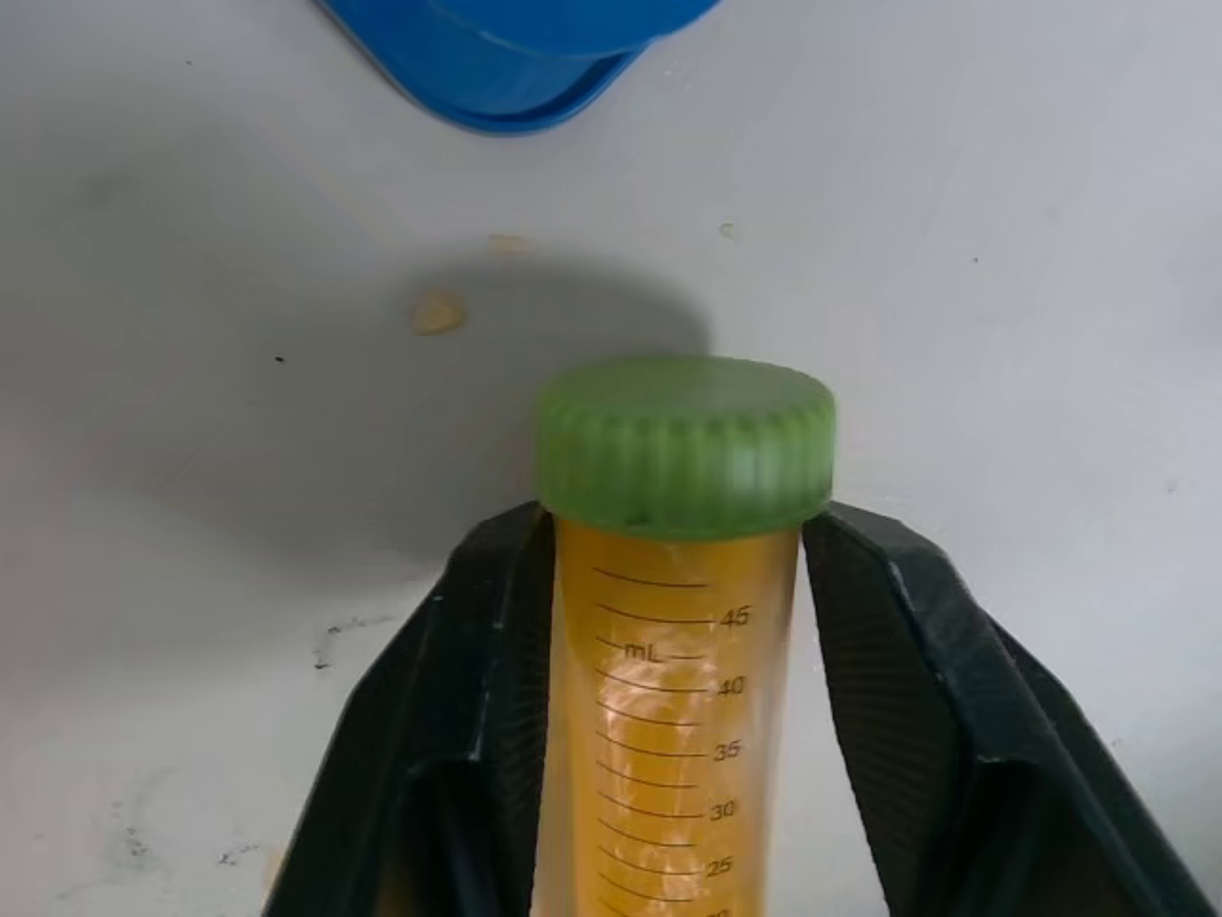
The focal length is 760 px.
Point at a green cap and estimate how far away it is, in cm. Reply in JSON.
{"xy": [659, 447], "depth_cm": 8.1}
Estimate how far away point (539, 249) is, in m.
0.09
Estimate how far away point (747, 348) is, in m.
0.10
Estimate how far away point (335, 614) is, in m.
0.10
